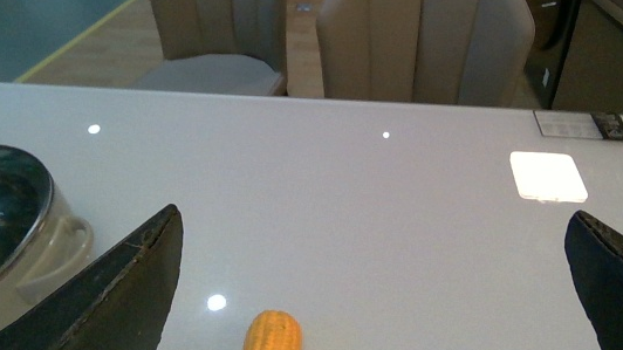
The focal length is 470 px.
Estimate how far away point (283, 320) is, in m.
0.397
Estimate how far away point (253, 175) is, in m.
0.665
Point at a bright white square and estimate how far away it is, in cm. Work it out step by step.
Location: (547, 176)
Opposite edges: (515, 175), (581, 178)
Apparent span = √((581 - 515)² + (178 - 175)²) = 66 px
Physical span ≈ 9.2 cm
Depth = focal length × physical span / apparent span = 470 × 9.2 / 66 = 65.5 cm
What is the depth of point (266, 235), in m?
0.564
